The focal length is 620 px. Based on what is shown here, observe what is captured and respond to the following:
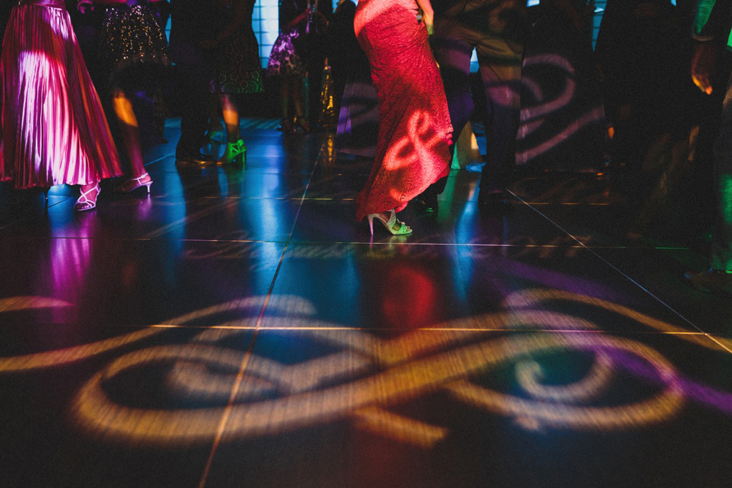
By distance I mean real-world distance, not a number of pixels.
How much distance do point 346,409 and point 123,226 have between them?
1771 mm

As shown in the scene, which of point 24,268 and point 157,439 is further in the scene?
point 24,268

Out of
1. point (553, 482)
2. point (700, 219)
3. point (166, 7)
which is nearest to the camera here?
point (553, 482)

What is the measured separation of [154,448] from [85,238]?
1.58 meters

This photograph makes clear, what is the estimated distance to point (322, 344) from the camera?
1426 mm

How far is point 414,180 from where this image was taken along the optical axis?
244 cm

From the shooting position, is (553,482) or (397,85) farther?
(397,85)

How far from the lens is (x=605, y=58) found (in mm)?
3891

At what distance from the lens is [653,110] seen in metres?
2.69

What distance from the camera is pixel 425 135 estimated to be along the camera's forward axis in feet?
7.95

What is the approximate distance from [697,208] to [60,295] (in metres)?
2.21

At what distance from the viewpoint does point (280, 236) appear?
245 cm

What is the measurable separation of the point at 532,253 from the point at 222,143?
13.2 ft

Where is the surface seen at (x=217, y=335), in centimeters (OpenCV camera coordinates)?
(-35, 21, 147)

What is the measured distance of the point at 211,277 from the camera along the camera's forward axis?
1930mm

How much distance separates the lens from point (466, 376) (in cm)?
128

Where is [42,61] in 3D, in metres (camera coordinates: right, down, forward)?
(-1.40, -0.79, 2.74)

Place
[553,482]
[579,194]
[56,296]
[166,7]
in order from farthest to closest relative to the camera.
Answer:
[166,7] → [579,194] → [56,296] → [553,482]

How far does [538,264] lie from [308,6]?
5217mm

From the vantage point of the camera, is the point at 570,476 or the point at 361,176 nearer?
the point at 570,476

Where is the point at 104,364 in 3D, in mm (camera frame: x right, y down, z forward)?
(-549, 252, 1319)

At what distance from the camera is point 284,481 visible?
93 cm

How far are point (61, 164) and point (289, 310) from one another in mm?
1712
